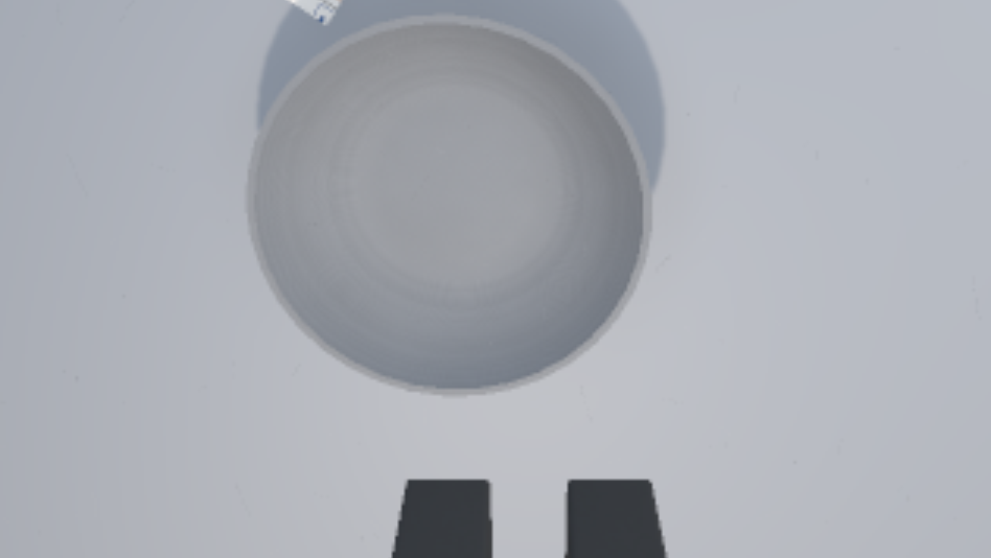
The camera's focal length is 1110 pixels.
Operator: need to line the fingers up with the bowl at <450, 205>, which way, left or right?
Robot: left
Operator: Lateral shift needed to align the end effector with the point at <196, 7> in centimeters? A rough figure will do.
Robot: left by 12 centimetres
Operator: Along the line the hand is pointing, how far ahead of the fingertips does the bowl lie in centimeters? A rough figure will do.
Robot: 28 centimetres
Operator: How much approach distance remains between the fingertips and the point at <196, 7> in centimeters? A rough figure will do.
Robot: 31 centimetres
